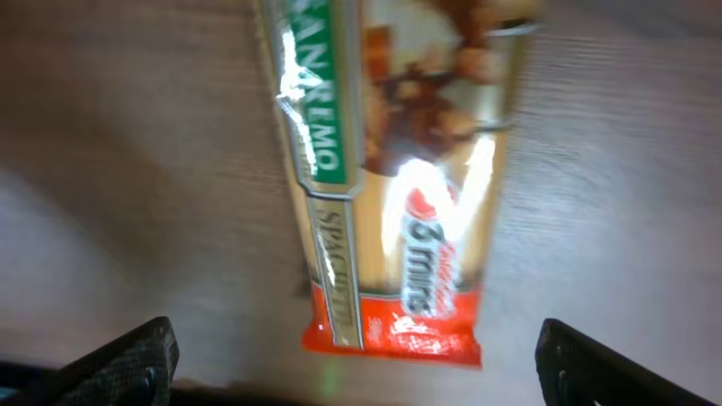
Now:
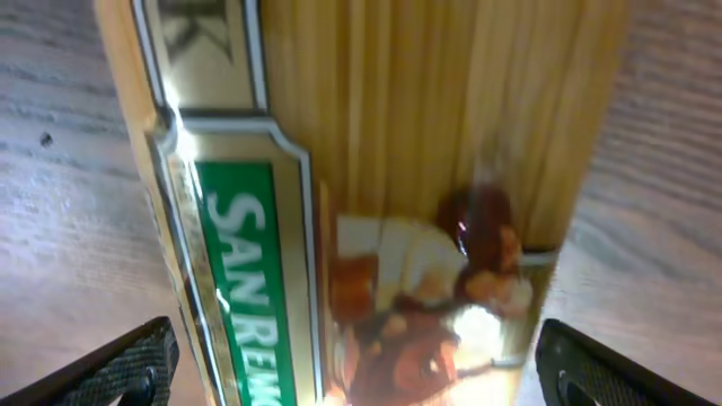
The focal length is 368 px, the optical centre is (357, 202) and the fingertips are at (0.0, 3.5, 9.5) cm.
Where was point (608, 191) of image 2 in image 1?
out of view
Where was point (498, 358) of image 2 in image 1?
[487, 121]
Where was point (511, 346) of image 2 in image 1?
[494, 111]
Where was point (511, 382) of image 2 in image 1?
[501, 145]
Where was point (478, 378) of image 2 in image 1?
[471, 141]
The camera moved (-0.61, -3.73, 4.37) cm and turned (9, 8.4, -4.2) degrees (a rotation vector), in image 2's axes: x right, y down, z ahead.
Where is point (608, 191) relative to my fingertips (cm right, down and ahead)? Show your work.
Same point in image 1: out of view, so can't triangulate
Depth by eye ≈ 8.9 cm
Right of the camera = (x - centre x) × depth / focal length = (608 - 357) × 8.9 / 368 = 6.1 cm
Down from the camera = (y - centre y) × depth / focal length = (191 - 202) × 8.9 / 368 = -0.3 cm
From the fingertips = (right, down, depth) - fingertips = (6.1, -0.3, 8.9) - (0.0, 3.5, 9.5) = (6.1, -3.8, -0.6) cm
Would closing now pinch that exact spot? no
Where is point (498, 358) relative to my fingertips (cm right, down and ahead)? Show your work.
Same point in image 1: (487, 121)
Lens distortion: small
Without the rotation = (487, 121) rotated by (-9, -8.4, 4.2) degrees = (430, 189)
Parallax in y = 189 - 358 = -169 px
Pixels from centre = 189 - 202 = -13 px
Depth = (focal length × move down - pixels from centre × move ahead) / parallax = (368 × (-3.73) - (-13) × 4.37) / (-169) = (-1372.64 - (-56.81)) / (-169) = -1315.83 / (-169) = 7.8 cm
Right of the camera = (x - centre x) × depth / focal length = (498 - 357) × 7.8 / 368 = 3.0 cm
Down from the camera = (y - centre y) × depth / focal length = (358 - 202) × 7.8 / 368 = 3.3 cm
From the fingertips = (right, down, depth) - fingertips = (3.0, 3.3, 7.8) - (0.0, 3.5, 9.5) = (3.0, -0.2, -1.7) cm
Would closing now pinch that exact spot? maybe
